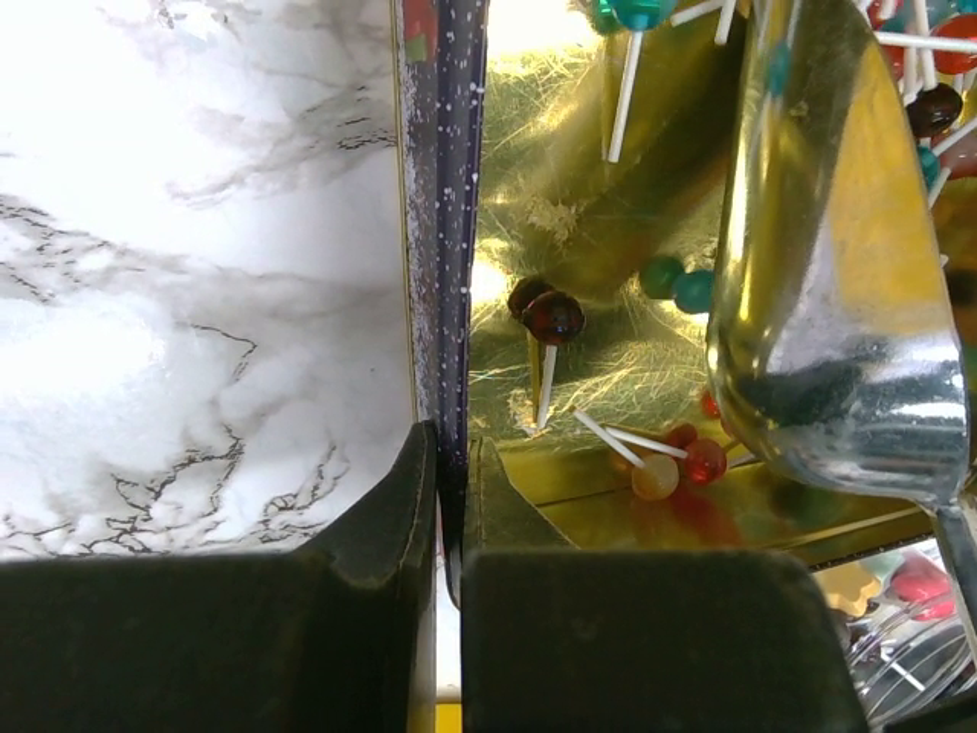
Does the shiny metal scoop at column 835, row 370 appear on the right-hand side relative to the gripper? Yes
